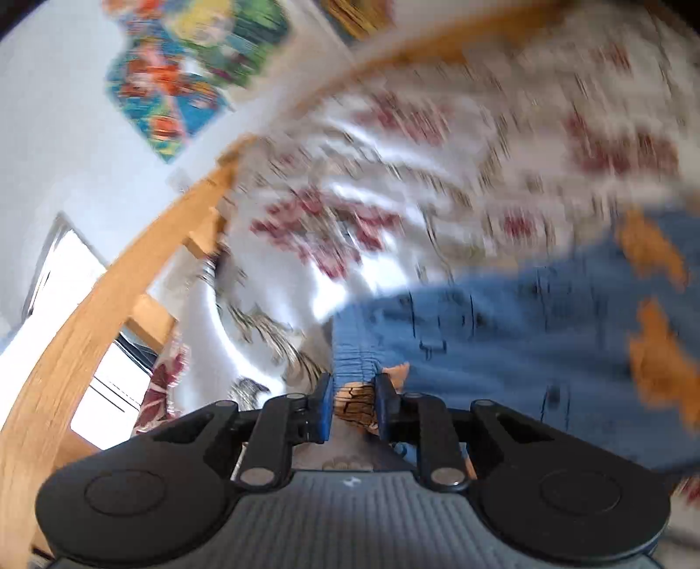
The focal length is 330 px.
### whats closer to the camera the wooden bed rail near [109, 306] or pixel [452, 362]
Pixel [452, 362].

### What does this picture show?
A black gripper is at the end of a blue piece of fabric with orange patches, in front of a shiny floral cover and a curved wooden frame, with colorful pictures on the wall behind.

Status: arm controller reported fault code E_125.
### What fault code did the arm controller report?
The arm controller reported fault code E_125.

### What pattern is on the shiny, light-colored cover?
Red flowers and curling stems

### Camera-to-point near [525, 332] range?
Close to 7.3 in.

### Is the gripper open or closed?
The gripper is partly open, with a small gap between its fingers.

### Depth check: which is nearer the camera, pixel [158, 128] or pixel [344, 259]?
That's pixel [344, 259].

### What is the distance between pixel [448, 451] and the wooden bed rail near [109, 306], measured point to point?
Roughly 13.8 in in a straight line.

